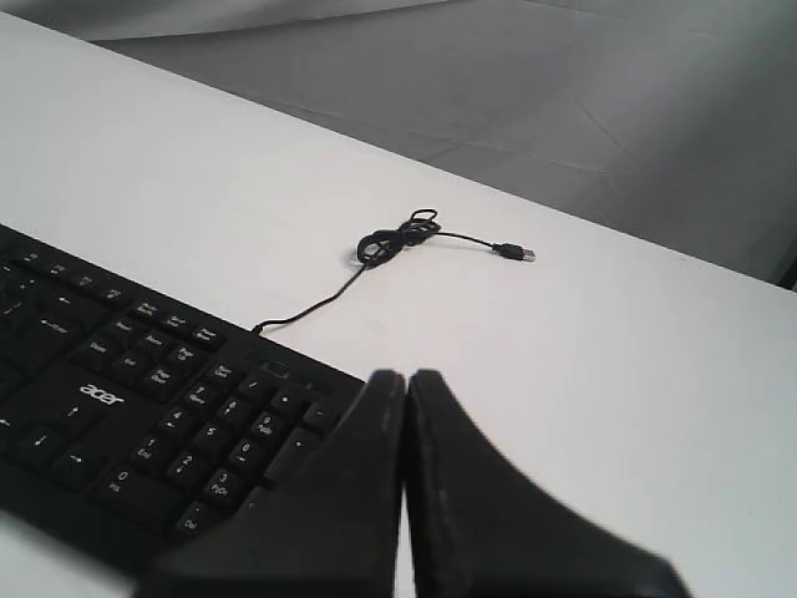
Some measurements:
Operator: does the keyboard at (136, 400) fall within 10 centimetres of gripper tips
Robot: No
